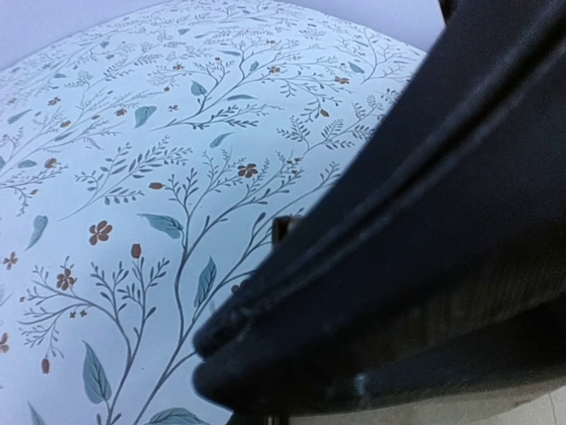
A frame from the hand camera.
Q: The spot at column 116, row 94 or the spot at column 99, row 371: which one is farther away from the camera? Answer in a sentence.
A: Of the spot at column 116, row 94 and the spot at column 99, row 371, the more distant from the viewpoint is the spot at column 116, row 94.
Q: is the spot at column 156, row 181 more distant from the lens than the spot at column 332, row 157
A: Nope.
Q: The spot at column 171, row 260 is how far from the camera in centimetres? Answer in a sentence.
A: Looking through the camera, the spot at column 171, row 260 is about 15.5 centimeters away.
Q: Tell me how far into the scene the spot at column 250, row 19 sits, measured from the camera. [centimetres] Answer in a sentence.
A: Measured from the camera, the spot at column 250, row 19 is 43.2 centimeters away.
